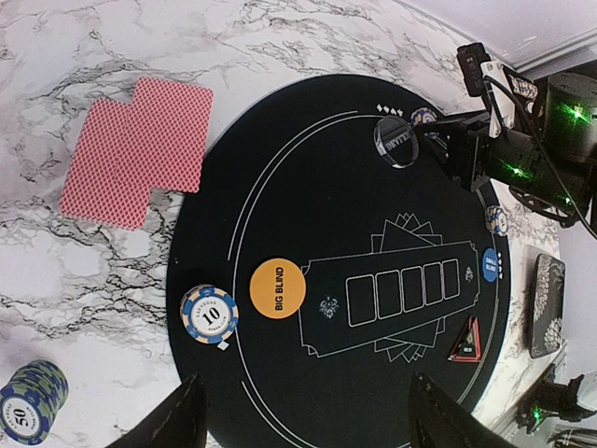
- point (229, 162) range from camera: 25 cm
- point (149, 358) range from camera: 20 cm
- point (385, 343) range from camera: 30 cm
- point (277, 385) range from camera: 24 cm
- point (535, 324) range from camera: 46 cm
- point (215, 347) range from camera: 22 cm
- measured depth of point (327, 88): 30 cm
